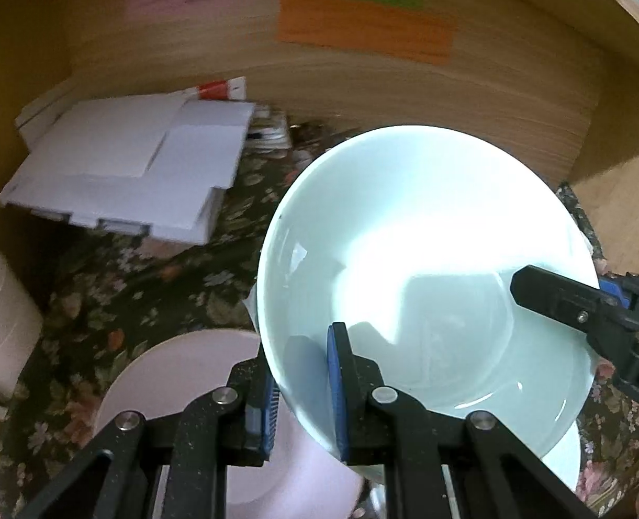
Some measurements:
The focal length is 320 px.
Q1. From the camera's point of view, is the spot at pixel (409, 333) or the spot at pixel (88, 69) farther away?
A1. spot at pixel (88, 69)

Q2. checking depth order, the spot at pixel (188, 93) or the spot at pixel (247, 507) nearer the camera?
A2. spot at pixel (247, 507)

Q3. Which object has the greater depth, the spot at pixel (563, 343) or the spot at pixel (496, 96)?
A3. spot at pixel (496, 96)

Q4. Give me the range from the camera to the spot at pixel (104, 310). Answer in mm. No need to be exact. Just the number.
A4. 255

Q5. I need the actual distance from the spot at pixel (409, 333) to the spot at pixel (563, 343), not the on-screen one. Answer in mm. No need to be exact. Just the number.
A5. 77

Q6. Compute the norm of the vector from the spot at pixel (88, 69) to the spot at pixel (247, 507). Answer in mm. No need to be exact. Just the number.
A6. 466

